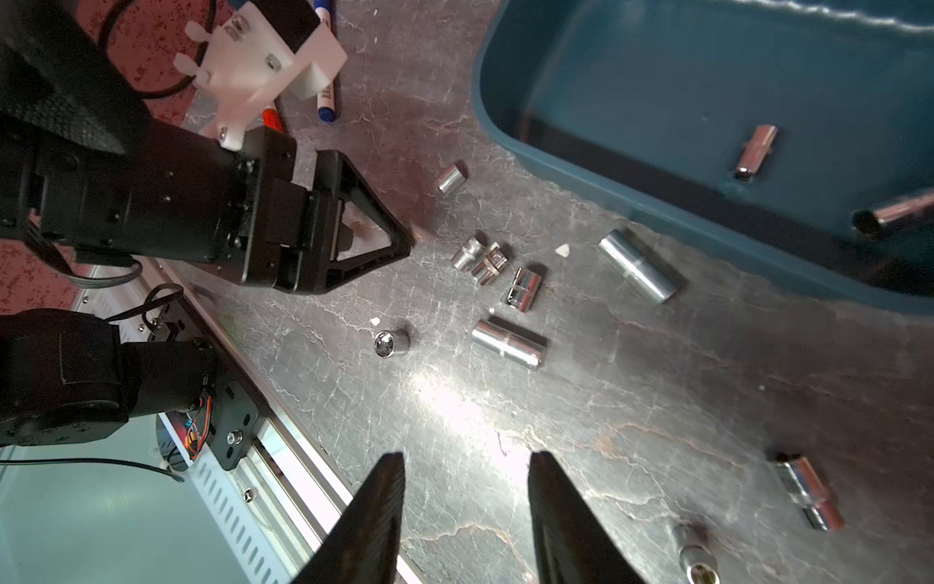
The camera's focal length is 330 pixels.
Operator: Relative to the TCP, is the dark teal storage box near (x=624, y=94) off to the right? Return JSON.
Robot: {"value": true}
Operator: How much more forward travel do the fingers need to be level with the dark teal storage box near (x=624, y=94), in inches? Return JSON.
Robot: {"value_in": 7.3}
